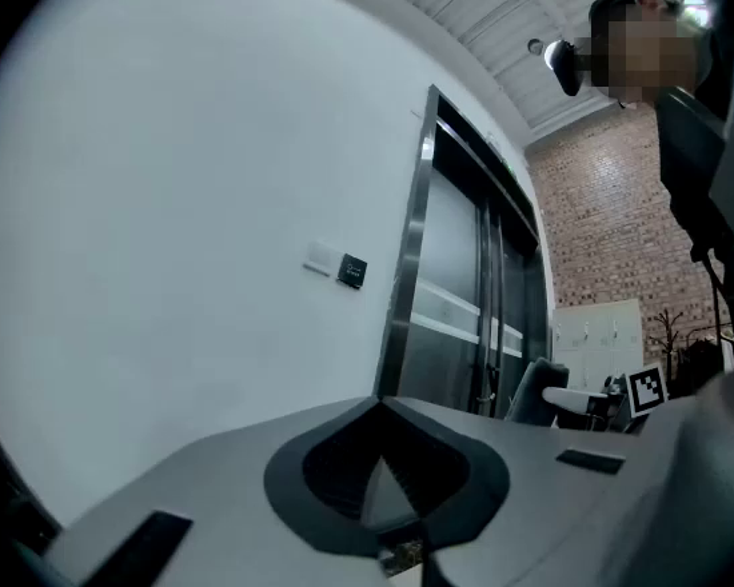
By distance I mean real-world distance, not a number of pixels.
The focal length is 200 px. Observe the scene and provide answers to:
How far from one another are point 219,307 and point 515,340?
1.996 meters

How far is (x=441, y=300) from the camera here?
1.057 meters

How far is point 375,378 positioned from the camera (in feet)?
1.931

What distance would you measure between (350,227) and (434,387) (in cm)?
85.8

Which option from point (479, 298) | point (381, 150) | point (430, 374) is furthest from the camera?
point (479, 298)

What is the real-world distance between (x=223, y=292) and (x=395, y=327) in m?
0.483

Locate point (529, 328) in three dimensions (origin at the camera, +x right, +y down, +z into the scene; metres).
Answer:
(1.578, 0.360, 1.613)

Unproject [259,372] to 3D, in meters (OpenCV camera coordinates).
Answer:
(-0.263, 0.193, 0.450)

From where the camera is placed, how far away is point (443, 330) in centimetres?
103.4

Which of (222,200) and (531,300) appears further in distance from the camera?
(531,300)

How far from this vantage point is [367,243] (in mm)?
660

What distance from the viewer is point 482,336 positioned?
1.155 m

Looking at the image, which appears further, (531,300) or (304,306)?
(531,300)

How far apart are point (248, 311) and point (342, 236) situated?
0.343 meters

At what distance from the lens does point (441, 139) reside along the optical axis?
1.136 metres

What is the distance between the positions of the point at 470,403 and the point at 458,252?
3.157 ft

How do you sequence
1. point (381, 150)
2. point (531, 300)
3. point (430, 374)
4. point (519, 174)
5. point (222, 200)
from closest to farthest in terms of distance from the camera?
point (222, 200) → point (381, 150) → point (430, 374) → point (531, 300) → point (519, 174)

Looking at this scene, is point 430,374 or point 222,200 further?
point 430,374

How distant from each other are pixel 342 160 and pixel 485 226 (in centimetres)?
124.9

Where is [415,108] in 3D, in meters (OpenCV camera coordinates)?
(0.289, -1.192, 0.992)

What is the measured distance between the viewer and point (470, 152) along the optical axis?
119.4 cm

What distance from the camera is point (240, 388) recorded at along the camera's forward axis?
0.420 m

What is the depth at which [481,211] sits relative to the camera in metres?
1.455
